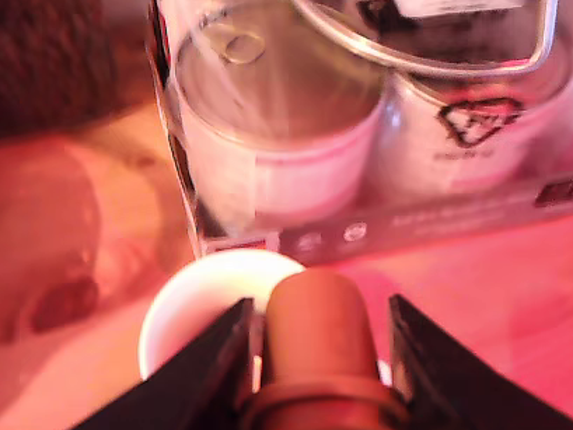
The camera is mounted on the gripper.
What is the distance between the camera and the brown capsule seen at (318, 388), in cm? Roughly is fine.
The brown capsule seen at (318, 388) appears at a camera distance of 10 centimeters.
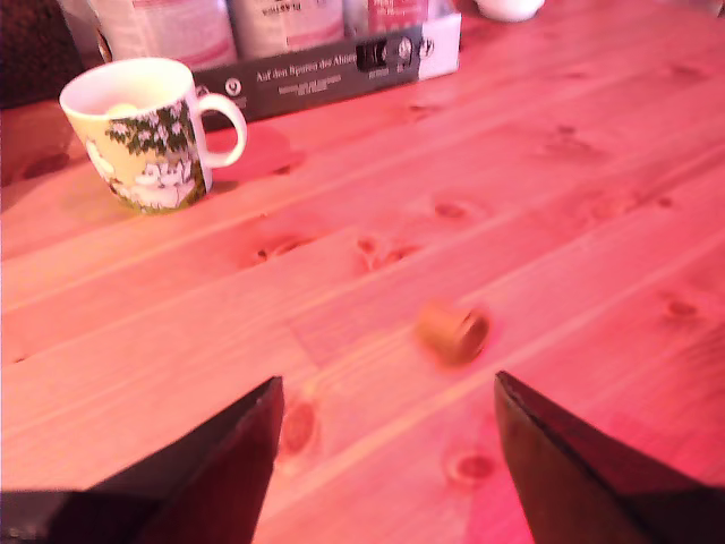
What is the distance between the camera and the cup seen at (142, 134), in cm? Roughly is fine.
The cup seen at (142, 134) appears at a camera distance of 32 centimeters.
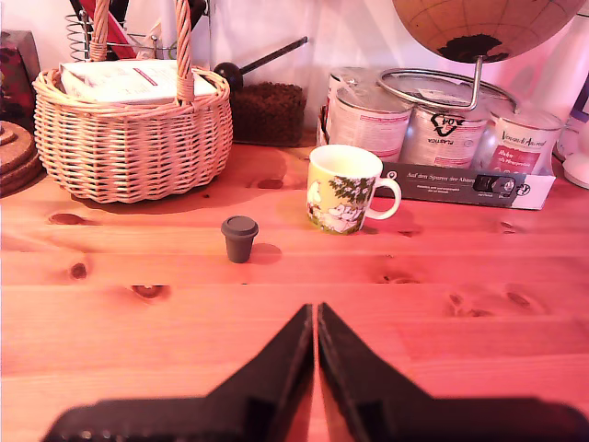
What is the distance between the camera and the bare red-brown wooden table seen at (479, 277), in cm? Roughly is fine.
The bare red-brown wooden table seen at (479, 277) appears at a camera distance of 44 centimeters.
